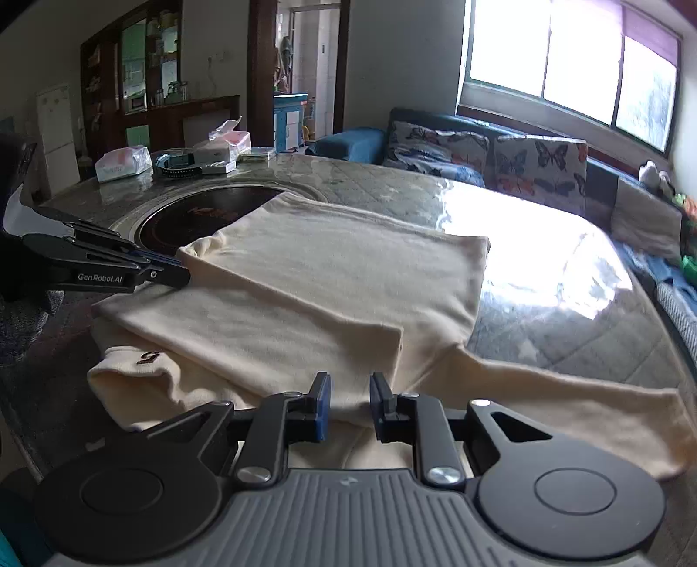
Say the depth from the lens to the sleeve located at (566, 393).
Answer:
Somewhere near 18.4 centimetres.
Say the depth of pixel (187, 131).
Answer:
Somewhere near 215.0 centimetres.
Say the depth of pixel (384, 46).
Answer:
Somewhere near 163.1 centimetres.
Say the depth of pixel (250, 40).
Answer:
Somewhere near 183.1 centimetres.
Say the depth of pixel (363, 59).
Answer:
Somewhere near 172.8 centimetres.
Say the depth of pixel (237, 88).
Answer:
Somewhere near 211.9 centimetres.
